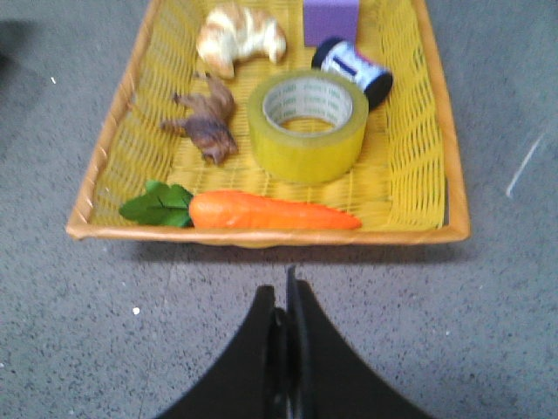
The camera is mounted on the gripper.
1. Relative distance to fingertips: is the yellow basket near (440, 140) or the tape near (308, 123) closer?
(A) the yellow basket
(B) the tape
(A)
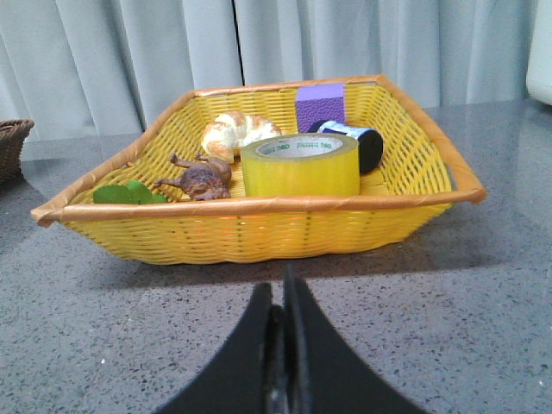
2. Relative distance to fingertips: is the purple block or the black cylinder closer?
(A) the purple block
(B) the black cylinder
(B)
